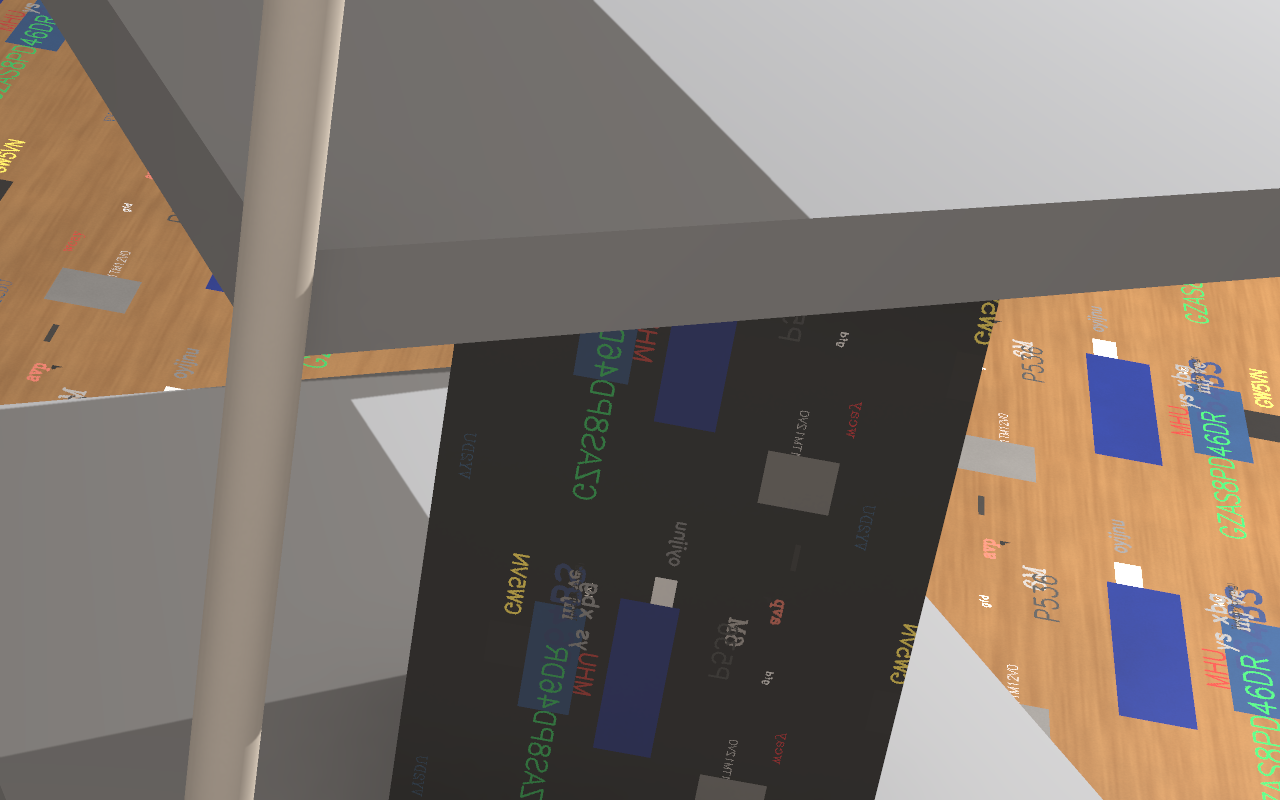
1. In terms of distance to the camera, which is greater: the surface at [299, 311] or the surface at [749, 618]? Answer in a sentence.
The surface at [749, 618] is farther.
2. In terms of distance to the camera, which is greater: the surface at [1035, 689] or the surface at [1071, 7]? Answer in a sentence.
The surface at [1035, 689] is farther.
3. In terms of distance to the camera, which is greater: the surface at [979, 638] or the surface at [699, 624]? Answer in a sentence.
The surface at [979, 638] is farther.
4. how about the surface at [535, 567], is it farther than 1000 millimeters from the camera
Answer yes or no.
No
